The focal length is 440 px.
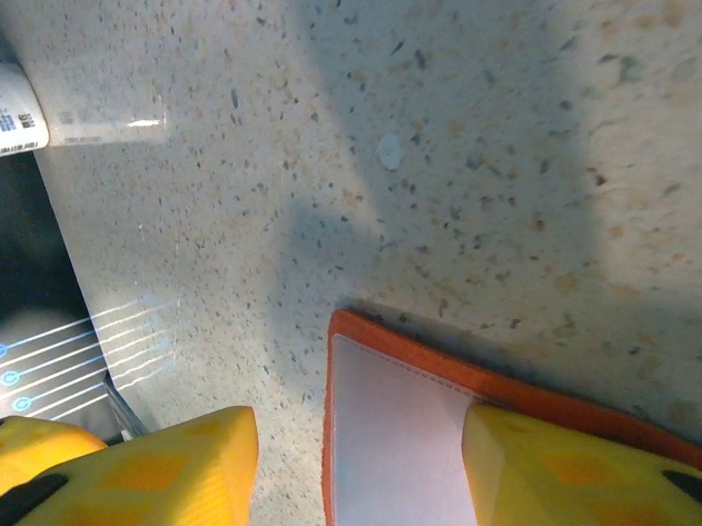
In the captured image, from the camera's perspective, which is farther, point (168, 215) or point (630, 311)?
point (168, 215)

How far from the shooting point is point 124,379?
17.52 inches

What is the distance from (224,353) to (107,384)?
44.7 centimetres

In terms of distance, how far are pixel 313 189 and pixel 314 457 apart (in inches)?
4.41

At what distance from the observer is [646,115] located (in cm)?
6.0

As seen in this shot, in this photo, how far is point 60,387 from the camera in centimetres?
53.5

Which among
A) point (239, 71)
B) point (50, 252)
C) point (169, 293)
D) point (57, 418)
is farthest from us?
point (57, 418)

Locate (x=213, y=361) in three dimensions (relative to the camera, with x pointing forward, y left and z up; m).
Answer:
(0.225, 0.072, -0.051)

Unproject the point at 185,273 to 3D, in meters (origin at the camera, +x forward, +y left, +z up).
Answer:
(0.215, 0.082, -0.005)

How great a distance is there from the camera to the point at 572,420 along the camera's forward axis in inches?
3.14

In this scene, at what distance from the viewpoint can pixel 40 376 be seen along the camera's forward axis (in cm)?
51.9

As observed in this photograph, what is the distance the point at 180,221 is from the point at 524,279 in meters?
0.161

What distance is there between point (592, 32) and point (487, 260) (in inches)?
1.63

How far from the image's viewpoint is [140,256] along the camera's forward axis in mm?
262

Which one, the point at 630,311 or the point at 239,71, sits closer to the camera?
the point at 630,311

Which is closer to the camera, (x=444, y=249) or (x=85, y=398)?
(x=444, y=249)

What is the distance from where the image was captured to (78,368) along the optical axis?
0.545m

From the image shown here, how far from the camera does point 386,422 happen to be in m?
0.118

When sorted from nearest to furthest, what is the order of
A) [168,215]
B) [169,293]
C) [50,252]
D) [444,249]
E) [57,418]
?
[444,249]
[168,215]
[169,293]
[50,252]
[57,418]

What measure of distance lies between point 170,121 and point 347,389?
126 mm

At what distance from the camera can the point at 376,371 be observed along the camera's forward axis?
115 millimetres

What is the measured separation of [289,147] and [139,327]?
10.14 inches

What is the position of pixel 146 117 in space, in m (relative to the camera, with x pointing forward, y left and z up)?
(0.190, 0.089, 0.064)
